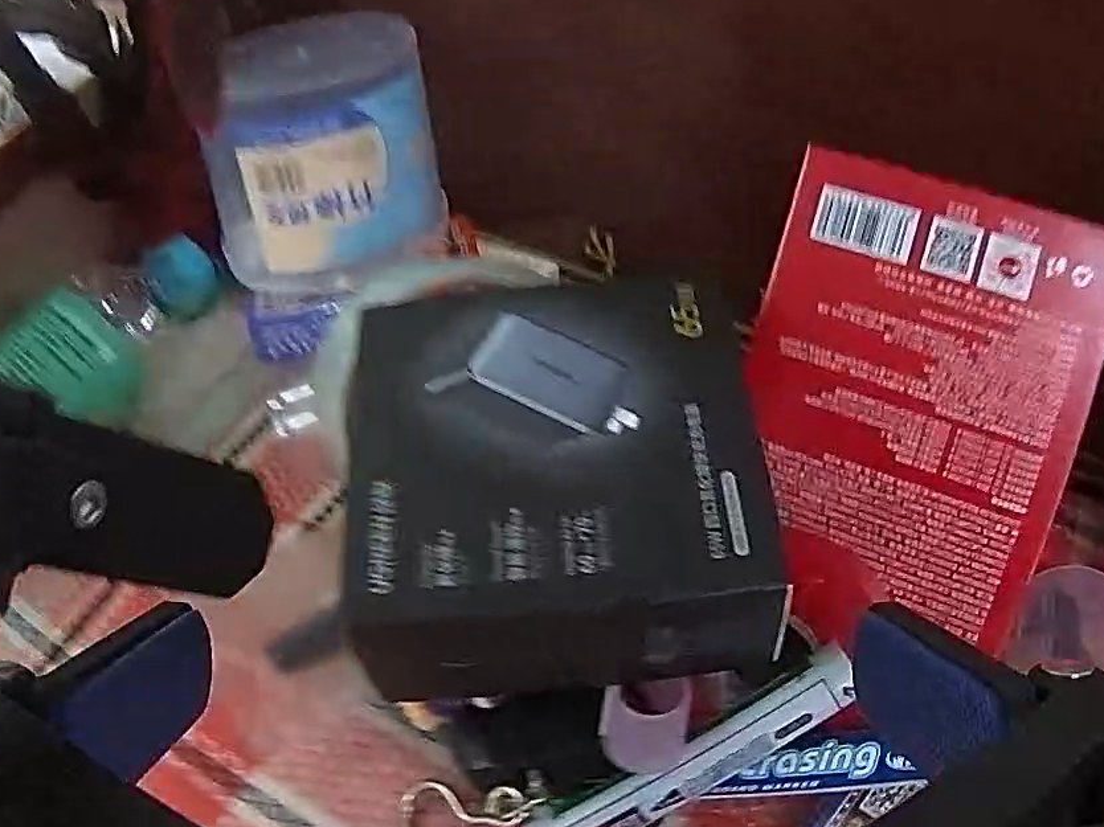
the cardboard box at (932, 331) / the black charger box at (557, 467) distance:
115 mm
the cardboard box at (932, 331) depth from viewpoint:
263 mm
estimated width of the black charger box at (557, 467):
99 mm
